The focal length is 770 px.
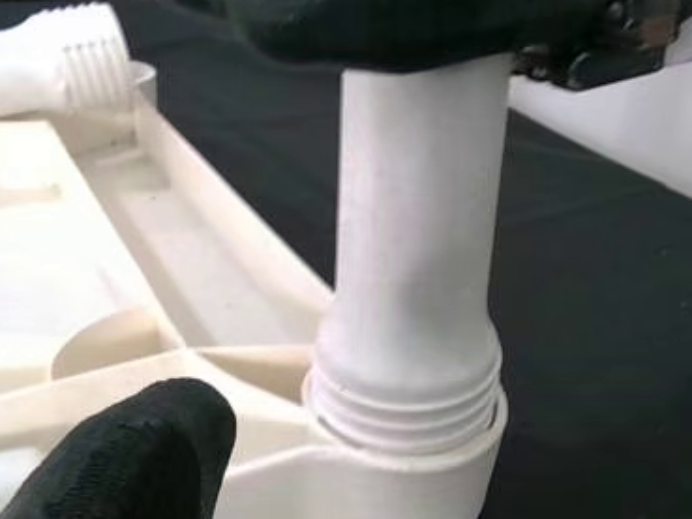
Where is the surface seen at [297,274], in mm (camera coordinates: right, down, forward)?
(-18, 6, 296)

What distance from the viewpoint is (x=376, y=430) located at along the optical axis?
0.643 ft

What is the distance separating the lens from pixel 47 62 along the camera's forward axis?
0.389m

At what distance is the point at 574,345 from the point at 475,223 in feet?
0.516

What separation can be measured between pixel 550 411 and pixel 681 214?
223 mm

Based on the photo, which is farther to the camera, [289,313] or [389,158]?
[289,313]

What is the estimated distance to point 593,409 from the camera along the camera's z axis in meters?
0.277

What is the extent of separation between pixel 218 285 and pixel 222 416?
248 millimetres

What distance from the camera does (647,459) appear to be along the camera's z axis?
253 mm

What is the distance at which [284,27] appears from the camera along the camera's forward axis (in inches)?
4.82

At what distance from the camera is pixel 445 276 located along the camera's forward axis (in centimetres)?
18.5

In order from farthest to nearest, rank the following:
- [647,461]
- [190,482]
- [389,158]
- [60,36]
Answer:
[60,36] > [647,461] > [389,158] > [190,482]

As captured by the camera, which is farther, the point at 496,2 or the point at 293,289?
the point at 293,289

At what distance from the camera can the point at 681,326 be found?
332 mm

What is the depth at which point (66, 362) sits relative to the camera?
222mm

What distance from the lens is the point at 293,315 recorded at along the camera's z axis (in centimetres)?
31.0

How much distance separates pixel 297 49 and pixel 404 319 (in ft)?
0.273

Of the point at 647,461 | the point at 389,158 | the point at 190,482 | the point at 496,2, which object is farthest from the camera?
the point at 647,461

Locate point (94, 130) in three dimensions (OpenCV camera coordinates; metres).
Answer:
(-0.138, -0.071, 0.442)

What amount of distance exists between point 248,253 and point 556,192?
0.695ft

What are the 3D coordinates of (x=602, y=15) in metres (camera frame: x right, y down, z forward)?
(0.052, -0.049, 0.154)

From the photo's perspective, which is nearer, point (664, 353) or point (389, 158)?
point (389, 158)

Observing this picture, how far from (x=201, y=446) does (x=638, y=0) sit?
0.124 meters
